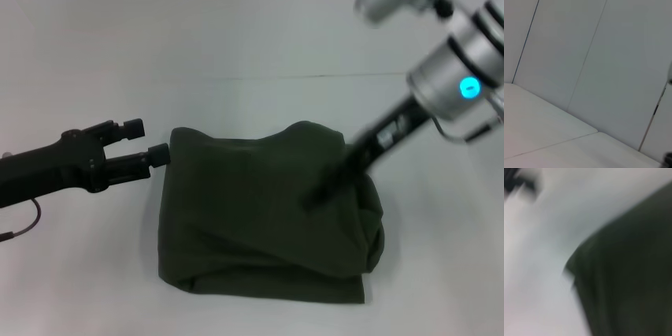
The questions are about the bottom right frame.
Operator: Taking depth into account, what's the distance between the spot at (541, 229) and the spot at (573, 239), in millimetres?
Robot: 80 millimetres
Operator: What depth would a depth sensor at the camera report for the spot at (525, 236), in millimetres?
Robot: 441 millimetres
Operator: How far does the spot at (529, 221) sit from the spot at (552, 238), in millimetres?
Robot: 84 millimetres
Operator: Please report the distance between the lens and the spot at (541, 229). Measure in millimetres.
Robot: 431 millimetres
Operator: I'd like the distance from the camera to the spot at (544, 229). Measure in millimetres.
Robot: 429 millimetres
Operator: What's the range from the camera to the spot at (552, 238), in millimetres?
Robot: 410 millimetres
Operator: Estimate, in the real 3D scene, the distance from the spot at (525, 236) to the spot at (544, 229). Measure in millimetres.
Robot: 48 millimetres
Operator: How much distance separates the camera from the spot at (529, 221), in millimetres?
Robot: 455 millimetres
